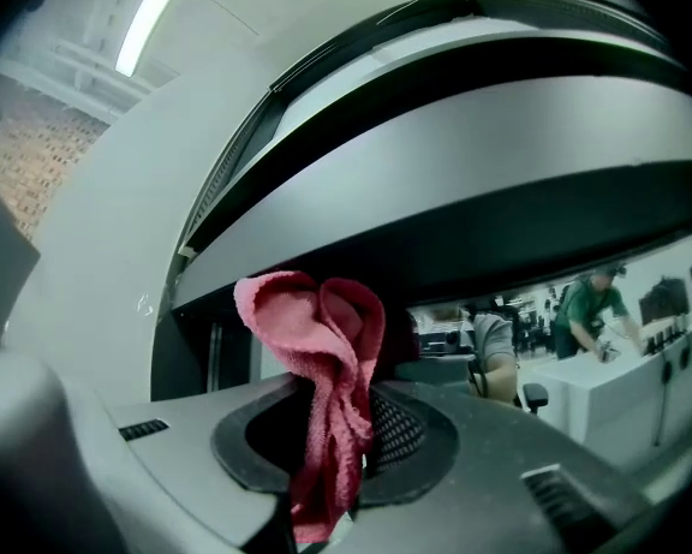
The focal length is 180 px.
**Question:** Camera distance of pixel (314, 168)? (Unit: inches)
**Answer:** 3.3 in

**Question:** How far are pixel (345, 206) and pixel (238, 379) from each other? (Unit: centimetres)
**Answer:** 36.8 cm

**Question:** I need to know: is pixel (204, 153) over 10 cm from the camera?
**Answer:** yes

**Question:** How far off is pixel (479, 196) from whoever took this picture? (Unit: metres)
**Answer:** 0.040 m

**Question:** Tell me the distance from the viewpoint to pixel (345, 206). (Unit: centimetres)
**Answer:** 6.4 cm

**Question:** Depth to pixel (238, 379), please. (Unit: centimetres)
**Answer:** 28.1 cm

